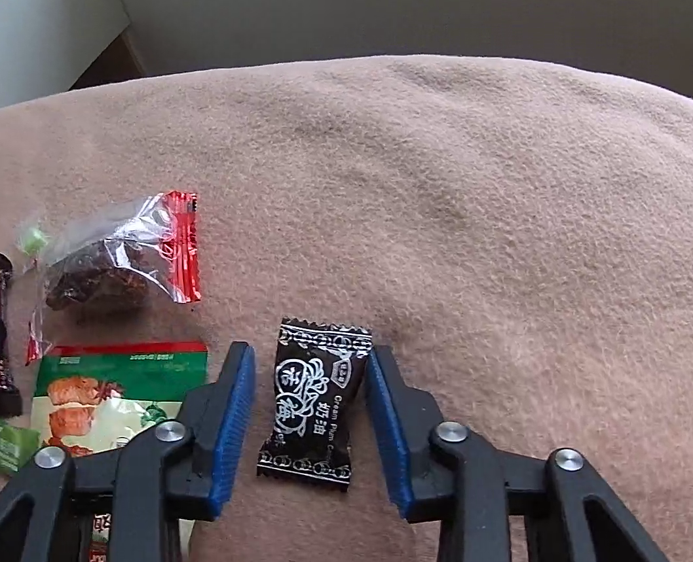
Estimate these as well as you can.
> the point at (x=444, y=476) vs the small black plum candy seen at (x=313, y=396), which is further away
The small black plum candy seen at (x=313, y=396), I'd say.
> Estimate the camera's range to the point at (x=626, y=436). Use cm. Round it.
10 cm or so.
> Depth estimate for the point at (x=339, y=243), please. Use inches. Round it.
Approximately 6 in.
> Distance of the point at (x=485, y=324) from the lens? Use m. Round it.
The depth is 0.13 m.
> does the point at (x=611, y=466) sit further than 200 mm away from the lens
No
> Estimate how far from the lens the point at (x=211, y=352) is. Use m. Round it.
The point at (x=211, y=352) sits about 0.13 m away.
